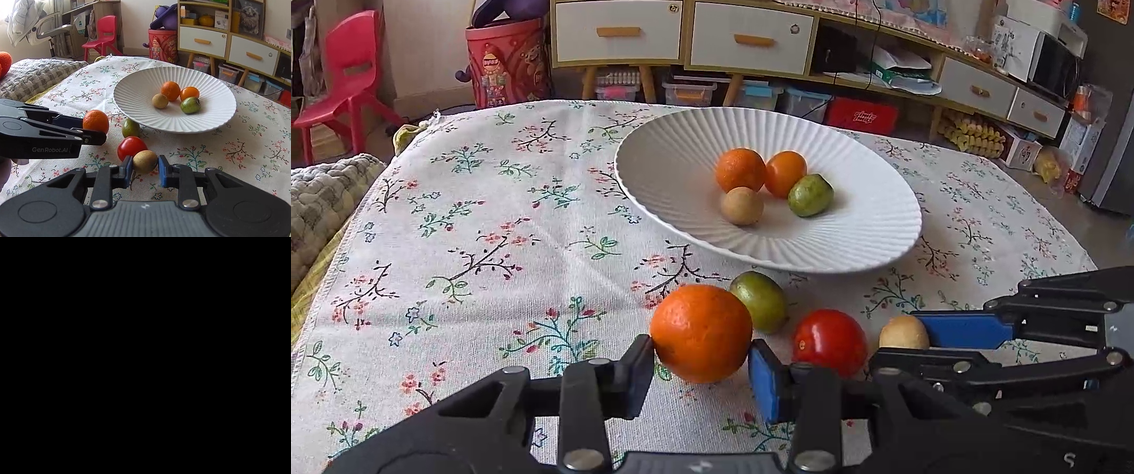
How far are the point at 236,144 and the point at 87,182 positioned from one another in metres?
0.21

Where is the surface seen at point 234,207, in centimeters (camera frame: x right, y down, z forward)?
(3.6, 3.6, 4.7)

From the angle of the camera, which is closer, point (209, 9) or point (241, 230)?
point (241, 230)

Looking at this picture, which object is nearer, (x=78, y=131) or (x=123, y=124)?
(x=78, y=131)

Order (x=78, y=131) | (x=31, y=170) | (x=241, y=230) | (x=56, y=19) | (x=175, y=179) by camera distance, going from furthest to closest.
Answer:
(x=56, y=19) > (x=31, y=170) > (x=78, y=131) > (x=175, y=179) > (x=241, y=230)

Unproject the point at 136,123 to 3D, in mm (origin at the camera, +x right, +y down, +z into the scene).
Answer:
(-13, 7, 221)

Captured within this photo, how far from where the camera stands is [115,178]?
0.306 ft

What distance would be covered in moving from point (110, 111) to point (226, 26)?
3.758 feet

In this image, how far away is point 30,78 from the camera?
35.5 centimetres

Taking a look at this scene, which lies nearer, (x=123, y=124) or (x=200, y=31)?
(x=123, y=124)

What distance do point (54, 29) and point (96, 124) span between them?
1.73 m

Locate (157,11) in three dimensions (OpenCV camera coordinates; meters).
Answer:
(0.103, -0.891, 1.056)

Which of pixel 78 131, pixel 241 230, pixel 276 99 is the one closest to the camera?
pixel 241 230

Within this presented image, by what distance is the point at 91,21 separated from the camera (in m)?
1.32

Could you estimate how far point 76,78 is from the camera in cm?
39.5

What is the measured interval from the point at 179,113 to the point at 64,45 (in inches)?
83.29

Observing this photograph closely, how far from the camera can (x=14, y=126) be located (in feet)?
0.30

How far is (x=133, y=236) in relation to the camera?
0.04 metres

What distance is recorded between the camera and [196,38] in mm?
983

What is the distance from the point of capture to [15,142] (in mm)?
78

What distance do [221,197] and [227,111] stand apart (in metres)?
0.18

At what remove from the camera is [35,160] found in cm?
18.7

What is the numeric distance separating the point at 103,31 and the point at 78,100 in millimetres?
1359
